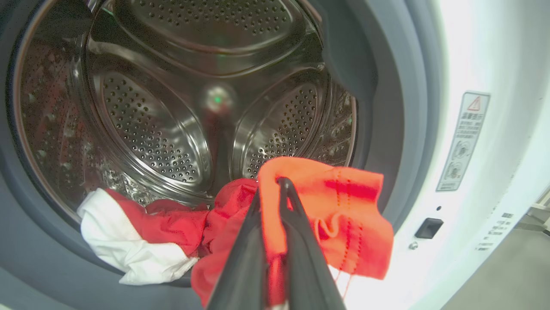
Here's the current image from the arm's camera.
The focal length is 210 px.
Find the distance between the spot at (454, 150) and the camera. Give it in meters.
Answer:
Approx. 0.150 meters
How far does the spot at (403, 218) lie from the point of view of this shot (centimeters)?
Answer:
Approx. 17.1 centimeters
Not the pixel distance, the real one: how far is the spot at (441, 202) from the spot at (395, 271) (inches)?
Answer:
Approx. 3.3 inches
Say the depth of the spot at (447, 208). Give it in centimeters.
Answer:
Approx. 17.8 centimeters
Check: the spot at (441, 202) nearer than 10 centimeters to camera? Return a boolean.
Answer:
False
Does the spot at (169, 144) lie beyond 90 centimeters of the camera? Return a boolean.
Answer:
False
